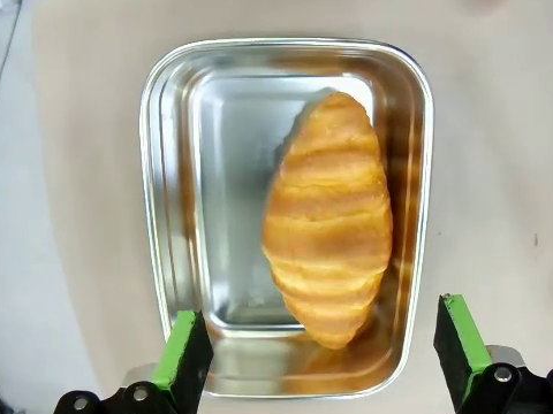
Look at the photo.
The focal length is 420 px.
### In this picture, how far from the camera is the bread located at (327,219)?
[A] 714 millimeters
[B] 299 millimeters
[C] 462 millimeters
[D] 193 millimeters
[D]

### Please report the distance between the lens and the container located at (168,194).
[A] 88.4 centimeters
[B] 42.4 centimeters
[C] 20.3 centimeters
[C]

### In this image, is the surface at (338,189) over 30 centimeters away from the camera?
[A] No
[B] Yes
[A]

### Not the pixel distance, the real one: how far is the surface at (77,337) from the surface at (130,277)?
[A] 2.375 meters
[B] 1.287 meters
[B]

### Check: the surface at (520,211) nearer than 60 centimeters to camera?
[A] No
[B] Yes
[B]

